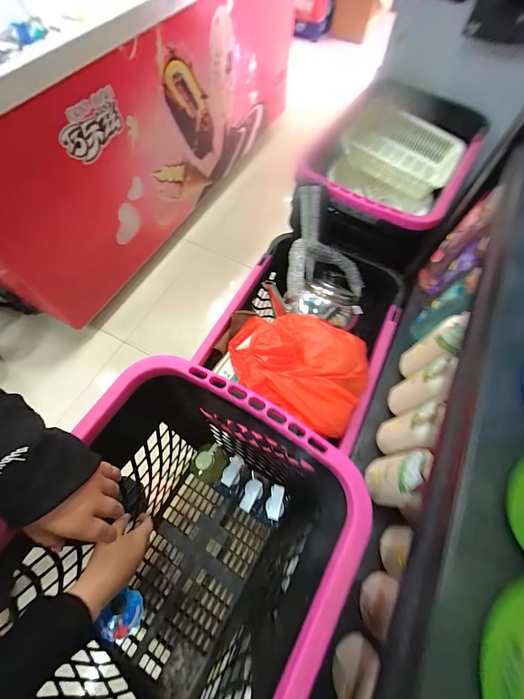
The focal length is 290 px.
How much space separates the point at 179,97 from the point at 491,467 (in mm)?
1345

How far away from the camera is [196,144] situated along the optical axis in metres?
1.231

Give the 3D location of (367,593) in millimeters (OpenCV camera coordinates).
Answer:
(157, 363, 434)

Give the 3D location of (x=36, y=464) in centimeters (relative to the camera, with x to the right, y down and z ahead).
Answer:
(-20.4, 10.4, 26.3)

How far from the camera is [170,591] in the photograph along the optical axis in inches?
26.73

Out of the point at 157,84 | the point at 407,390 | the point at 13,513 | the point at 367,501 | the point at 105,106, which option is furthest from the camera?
the point at 157,84

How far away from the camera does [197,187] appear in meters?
1.350

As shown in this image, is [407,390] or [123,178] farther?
[123,178]

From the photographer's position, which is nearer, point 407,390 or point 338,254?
point 407,390

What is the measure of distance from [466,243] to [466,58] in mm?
589

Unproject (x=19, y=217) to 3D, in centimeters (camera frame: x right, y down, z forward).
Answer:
(-66.8, -36.3, 80.4)

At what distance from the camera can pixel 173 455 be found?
655mm

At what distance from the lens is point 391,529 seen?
0.476m

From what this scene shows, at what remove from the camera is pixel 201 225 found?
150.5 centimetres

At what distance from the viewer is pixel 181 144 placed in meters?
1.145

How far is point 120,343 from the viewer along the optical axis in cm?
120.7

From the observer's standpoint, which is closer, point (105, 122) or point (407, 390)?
point (407, 390)

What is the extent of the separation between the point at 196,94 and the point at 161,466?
1.281 m

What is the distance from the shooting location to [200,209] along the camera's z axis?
1446 millimetres

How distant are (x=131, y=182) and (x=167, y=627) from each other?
1288 mm

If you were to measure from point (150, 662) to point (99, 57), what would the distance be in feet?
4.644

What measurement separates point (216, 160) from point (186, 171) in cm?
21.2

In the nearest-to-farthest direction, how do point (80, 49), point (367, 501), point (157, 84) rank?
point (367, 501), point (80, 49), point (157, 84)
